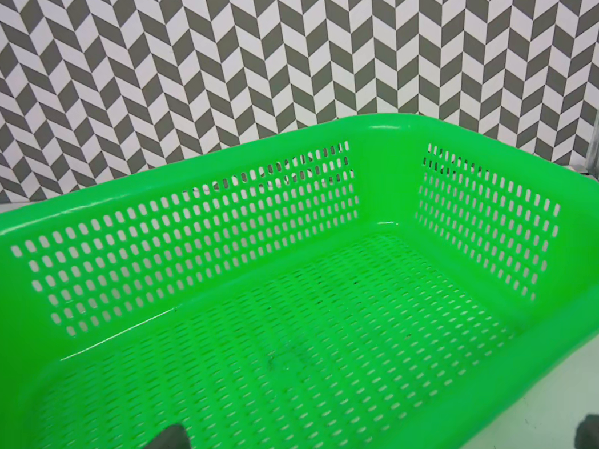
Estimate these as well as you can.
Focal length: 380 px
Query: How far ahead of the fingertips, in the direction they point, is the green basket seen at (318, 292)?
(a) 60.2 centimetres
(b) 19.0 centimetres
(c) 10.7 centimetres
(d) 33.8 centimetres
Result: (b)
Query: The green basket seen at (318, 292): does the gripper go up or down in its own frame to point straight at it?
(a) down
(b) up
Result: (a)
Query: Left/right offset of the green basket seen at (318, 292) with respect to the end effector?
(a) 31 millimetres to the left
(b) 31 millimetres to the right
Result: (a)
